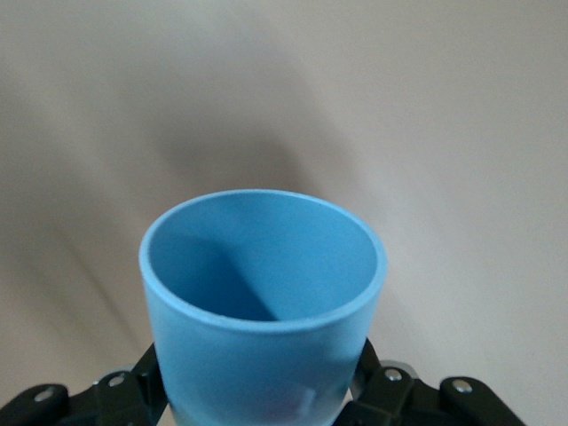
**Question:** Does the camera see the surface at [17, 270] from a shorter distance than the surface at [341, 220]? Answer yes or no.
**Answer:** No.

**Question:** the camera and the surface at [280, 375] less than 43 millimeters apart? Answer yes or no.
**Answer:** No.

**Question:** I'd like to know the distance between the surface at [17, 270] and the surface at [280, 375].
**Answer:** Just about 267 millimeters.

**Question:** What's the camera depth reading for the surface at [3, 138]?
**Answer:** 252 millimeters from the camera.

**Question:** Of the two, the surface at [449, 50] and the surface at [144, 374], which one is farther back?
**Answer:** I'd go with the surface at [449, 50].

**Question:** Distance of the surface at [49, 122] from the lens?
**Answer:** It's about 247 millimeters away.

